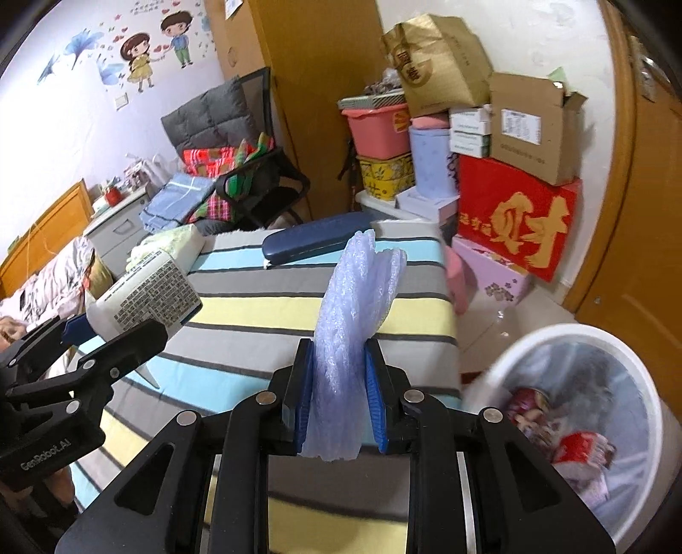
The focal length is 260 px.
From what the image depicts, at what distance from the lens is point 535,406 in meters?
0.183

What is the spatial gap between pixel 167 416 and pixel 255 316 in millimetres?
148

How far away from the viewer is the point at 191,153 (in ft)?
2.478

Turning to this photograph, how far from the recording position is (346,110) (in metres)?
0.806

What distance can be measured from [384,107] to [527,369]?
846 millimetres

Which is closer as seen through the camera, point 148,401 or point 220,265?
point 148,401

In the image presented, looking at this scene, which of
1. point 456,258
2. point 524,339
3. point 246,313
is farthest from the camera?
point 456,258

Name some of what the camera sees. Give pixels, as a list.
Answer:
- white round bin (588, 353)

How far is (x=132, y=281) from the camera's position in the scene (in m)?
0.108

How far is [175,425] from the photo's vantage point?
5.8 centimetres

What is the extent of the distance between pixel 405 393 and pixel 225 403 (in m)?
0.189

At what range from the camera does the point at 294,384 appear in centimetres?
8.2

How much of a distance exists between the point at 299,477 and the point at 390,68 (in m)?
1.246

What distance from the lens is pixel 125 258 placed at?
94.7cm

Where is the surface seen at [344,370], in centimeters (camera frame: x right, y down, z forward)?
(0.4, 3.3, 9.6)

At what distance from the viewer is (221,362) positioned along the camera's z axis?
238 millimetres

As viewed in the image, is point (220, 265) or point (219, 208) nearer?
point (220, 265)

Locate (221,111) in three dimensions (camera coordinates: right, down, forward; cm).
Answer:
(-34.4, -52.0, 61.8)
